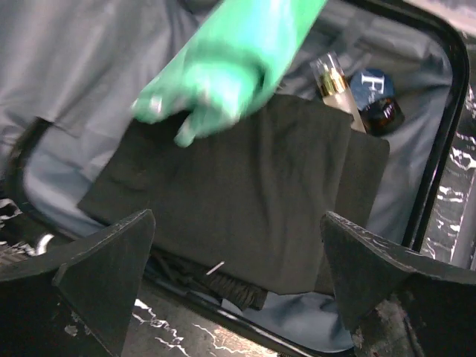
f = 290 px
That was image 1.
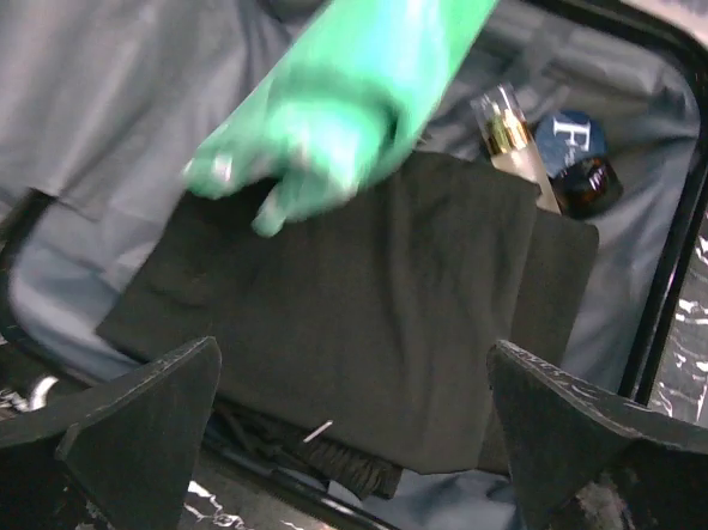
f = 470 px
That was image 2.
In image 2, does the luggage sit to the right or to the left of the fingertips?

left

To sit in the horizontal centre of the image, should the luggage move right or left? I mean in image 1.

right

